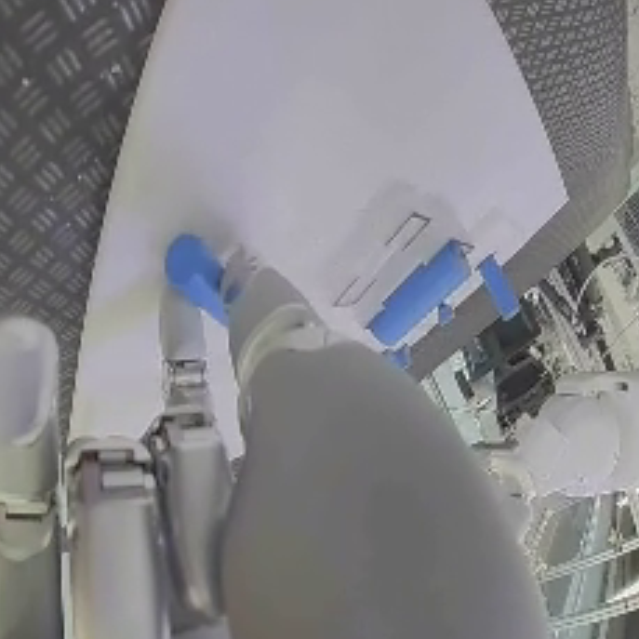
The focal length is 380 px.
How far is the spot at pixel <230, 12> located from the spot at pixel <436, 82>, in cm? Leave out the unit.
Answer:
7.8
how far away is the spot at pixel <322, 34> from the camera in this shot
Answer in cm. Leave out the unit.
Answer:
8.7
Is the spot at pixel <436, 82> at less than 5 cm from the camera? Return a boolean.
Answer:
false
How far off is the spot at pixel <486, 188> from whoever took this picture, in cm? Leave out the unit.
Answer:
20.5
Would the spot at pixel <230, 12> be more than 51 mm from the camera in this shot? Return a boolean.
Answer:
true
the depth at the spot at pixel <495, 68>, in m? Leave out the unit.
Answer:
0.130
